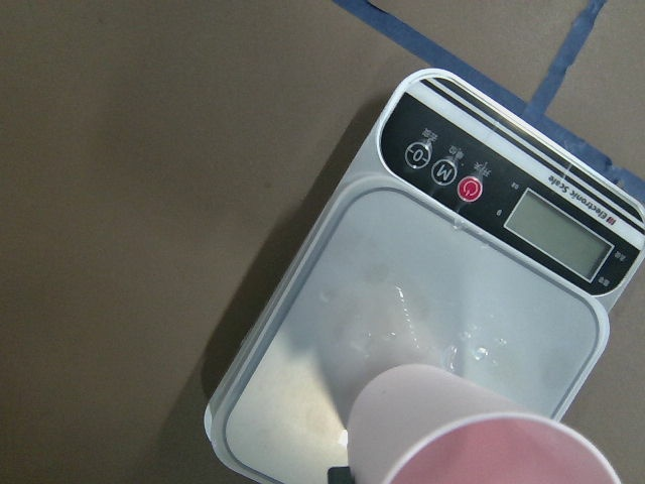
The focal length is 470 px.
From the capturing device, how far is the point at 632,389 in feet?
0.860

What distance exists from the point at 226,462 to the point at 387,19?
217mm

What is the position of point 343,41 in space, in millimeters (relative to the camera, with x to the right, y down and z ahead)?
(10, -96, 222)

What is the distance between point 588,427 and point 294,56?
254mm

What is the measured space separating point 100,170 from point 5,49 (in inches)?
2.59

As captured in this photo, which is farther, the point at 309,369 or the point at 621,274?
the point at 621,274

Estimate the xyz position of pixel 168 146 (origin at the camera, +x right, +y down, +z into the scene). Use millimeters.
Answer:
(-73, -46, 221)

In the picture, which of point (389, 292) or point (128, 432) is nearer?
point (389, 292)

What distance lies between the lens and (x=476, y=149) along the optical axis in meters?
0.214

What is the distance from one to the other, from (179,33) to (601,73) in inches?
8.13

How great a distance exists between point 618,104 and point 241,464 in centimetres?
25.4

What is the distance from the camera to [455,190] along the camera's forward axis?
215 mm

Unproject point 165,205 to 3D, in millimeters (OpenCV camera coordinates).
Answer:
(-75, -19, 225)

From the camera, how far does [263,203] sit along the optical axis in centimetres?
22.9

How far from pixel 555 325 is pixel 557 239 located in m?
0.041

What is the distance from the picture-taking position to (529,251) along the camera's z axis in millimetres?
223

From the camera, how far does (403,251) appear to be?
0.668 ft

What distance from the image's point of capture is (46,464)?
0.237 metres

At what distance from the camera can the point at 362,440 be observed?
16.9cm

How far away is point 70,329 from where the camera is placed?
22.9cm
